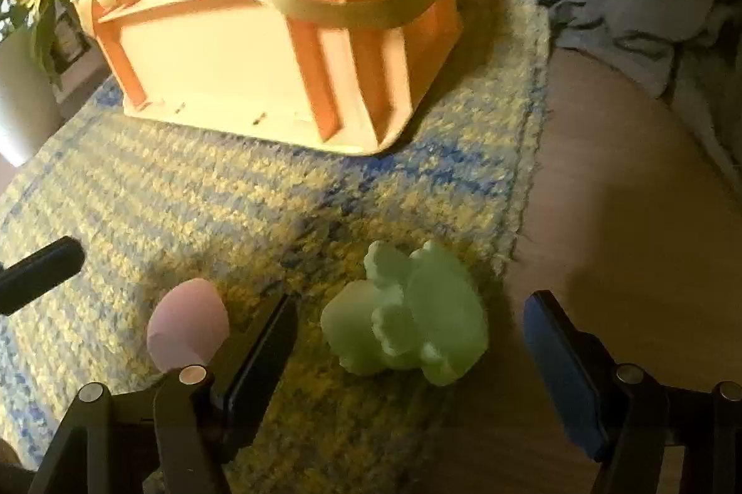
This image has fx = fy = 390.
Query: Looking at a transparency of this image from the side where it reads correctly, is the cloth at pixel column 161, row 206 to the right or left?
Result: left
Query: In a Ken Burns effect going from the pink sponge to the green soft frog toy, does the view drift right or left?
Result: right
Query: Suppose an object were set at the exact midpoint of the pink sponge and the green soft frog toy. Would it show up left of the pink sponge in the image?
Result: no
